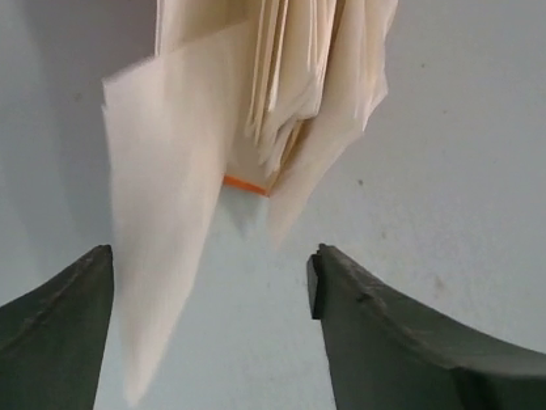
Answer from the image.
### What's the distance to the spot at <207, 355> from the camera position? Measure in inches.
9.2

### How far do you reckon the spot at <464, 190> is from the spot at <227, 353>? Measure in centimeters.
14.2

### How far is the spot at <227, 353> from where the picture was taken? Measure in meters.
0.235

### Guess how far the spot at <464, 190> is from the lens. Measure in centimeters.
26.6

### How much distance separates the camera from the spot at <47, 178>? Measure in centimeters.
21.4

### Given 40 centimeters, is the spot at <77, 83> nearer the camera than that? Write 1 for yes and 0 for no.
1

